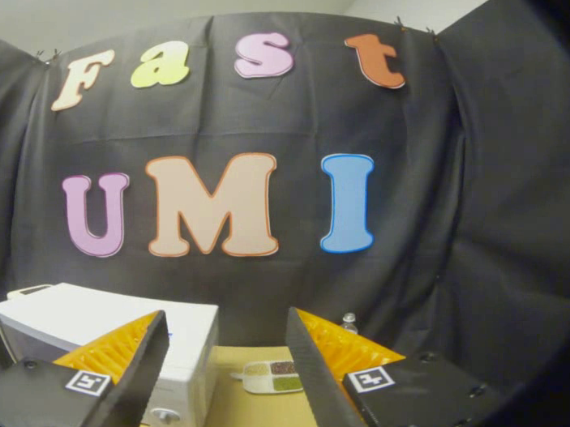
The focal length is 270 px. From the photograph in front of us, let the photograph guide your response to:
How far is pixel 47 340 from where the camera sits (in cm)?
22.7

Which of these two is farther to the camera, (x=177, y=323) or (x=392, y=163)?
(x=392, y=163)

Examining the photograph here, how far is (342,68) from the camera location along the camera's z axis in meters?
0.708

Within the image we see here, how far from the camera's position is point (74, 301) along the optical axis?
1.251ft

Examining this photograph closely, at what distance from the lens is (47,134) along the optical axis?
630 mm

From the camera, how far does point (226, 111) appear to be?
2.248 feet

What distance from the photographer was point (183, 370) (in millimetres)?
253

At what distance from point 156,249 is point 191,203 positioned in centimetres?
18.4

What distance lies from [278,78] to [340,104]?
0.207 m

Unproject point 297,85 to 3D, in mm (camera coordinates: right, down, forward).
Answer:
(55, -431, 700)

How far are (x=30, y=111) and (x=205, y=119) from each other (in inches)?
33.10

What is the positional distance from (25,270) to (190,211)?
0.759 metres

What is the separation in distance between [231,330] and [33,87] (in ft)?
4.544

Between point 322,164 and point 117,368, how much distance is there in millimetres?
689

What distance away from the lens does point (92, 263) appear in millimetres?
646

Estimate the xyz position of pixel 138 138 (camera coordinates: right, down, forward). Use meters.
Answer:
(-0.429, -0.258, 0.660)

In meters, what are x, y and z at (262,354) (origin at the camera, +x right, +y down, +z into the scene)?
(-0.041, 0.462, 0.654)

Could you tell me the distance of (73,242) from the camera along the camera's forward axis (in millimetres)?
639

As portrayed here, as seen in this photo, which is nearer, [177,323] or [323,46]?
[177,323]

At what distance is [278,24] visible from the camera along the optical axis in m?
0.710

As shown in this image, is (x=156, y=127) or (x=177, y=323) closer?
(x=177, y=323)
